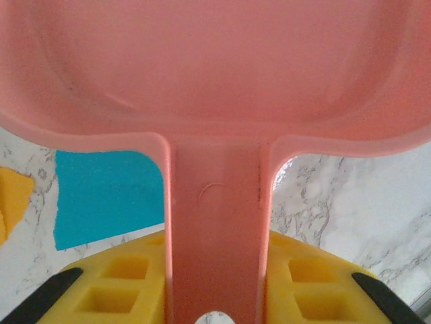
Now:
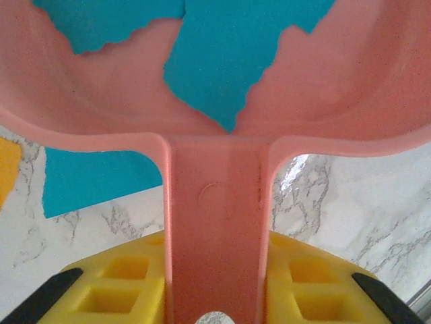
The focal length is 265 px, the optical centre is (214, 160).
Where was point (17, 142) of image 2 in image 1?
[30, 176]
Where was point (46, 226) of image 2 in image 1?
[54, 254]
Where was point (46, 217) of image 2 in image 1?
[58, 249]
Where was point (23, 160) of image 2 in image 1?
[35, 192]
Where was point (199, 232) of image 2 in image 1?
moved
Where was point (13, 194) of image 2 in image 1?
[22, 224]
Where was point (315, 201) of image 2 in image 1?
[316, 232]
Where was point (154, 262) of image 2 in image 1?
on the gripper
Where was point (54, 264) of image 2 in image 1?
hidden
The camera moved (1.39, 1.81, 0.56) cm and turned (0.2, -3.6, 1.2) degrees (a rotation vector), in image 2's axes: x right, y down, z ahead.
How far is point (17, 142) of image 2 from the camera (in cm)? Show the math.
In image 1: (30, 176)
Lens distortion: small
Without the rotation = (30, 176) rotated by (-0.2, 3.6, -1.2) degrees = (54, 180)
Disparity in y = 180 - 142 = 38 px
Pixels from centre = 180 - 160 = 20 px
Depth = (focal length × move down - pixels from centre × move ahead) / disparity = (265 × 1.81 - 20 × 0.56) / 38 = (479.65 - 11.2) / 38 = 468.45 / 38 = 12.3 cm
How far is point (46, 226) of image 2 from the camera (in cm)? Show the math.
In image 1: (54, 254)
Lens distortion: small
Without the rotation = (54, 254) rotated by (-0.2, 3.6, -1.2) degrees = (78, 255)
Disparity in x = 78 - 46 = 32 px
Pixels from centre = 78 - 214 = -136 px
Depth = (focal length × move right - pixels from centre × move ahead) / disparity = (265 × 1.39 - (-136) × 0.56) / 32 = (368.35 - (-76.16)) / 32 = 444.51 / 32 = 13.9 cm
